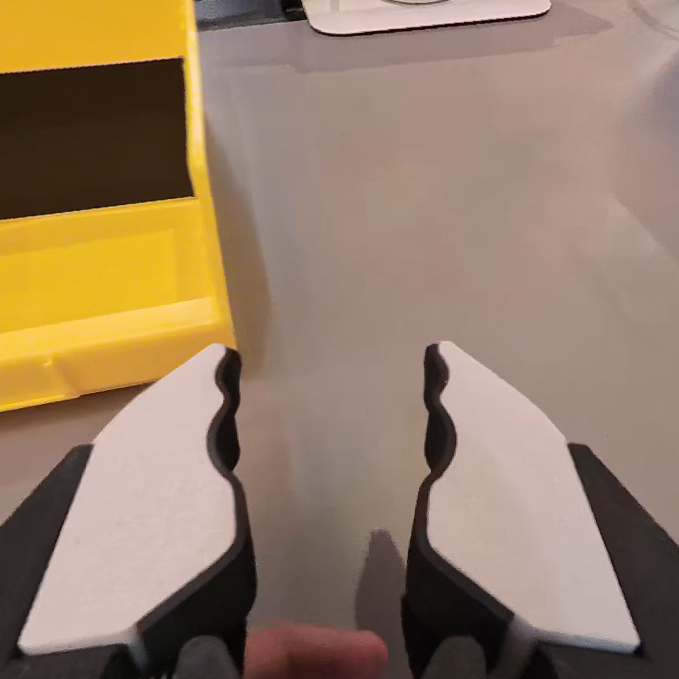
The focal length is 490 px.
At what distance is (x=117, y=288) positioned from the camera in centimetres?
25.7

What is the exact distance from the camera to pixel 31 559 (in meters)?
0.067

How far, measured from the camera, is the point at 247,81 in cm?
41.4

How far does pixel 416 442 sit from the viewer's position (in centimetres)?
19.8

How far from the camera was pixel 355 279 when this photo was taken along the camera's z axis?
0.262 m

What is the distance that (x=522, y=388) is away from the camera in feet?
0.705

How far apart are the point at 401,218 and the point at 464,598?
0.254 m

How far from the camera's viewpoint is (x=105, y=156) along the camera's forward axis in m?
0.276

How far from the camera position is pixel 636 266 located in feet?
0.868

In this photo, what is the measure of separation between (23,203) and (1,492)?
0.174m

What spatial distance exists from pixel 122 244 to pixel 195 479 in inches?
9.19

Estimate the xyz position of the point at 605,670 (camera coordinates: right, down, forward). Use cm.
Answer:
(3.1, 3.9, 5.4)

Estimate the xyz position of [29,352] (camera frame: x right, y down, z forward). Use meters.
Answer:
(-0.106, 0.006, 0.168)

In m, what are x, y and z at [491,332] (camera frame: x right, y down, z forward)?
(0.073, -0.001, 0.237)

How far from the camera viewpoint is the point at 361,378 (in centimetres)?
22.0
